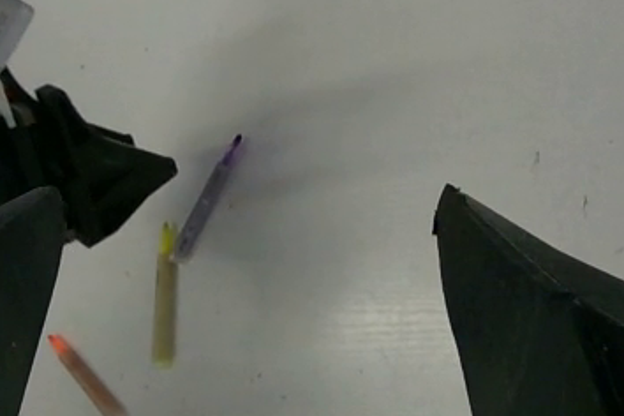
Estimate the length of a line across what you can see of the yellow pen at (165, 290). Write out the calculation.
Actual size ≈ 10.4 cm
Edge pixels: (163, 365), (168, 223)
Apparent size = √((168 - 163)² + (365 - 223)²) = 142 px
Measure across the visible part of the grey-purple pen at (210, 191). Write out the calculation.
Actual size ≈ 10.4 cm
Edge pixels: (177, 259), (240, 134)
Apparent size = √((240 - 177)² + (259 - 134)²) = 140 px
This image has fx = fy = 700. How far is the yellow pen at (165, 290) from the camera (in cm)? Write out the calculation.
Depth = focal length · actual size / apparent size = 700 · 10.4 / 142 = 51.3 cm
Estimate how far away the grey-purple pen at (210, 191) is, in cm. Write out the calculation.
Depth = focal length · actual size / apparent size = 700 · 10.4 / 140 = 52.0 cm
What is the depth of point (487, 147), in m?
0.410
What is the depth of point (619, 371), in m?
0.071
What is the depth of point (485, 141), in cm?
41.2
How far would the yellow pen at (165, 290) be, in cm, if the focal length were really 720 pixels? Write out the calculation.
Depth = focal length · actual size / apparent size = 720 · 10.4 / 142 = 52.7 cm
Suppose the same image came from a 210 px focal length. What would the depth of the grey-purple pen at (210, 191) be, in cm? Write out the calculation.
Depth = focal length · actual size / apparent size = 210 · 10.4 / 140 = 15.6 cm
